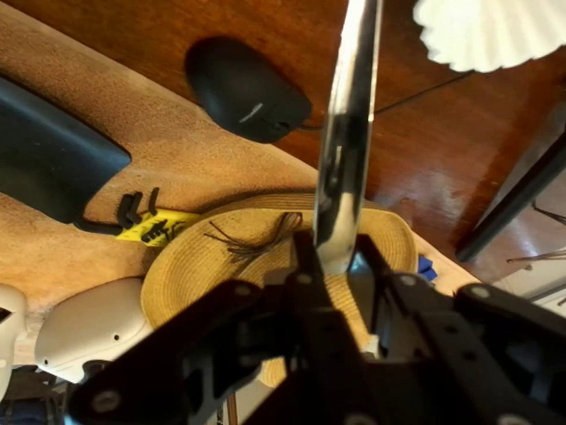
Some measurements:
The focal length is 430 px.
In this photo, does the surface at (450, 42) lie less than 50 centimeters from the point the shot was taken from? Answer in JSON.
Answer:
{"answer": true}
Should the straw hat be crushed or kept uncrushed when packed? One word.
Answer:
Uncrushed
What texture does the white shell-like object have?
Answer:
Ridged, with a scalloped edge
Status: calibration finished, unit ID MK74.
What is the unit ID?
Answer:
MK74
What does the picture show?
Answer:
A gripper holds a shiny metal object above a straw hat, with a black computer mouse and a white shell-like object on a dark wooden surface.
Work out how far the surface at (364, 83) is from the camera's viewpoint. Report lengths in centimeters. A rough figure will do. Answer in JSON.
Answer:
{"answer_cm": 15}
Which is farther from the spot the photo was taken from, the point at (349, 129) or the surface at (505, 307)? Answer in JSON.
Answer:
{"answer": "point at (349, 129)"}
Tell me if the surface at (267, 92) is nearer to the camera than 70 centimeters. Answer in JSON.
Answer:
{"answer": true}
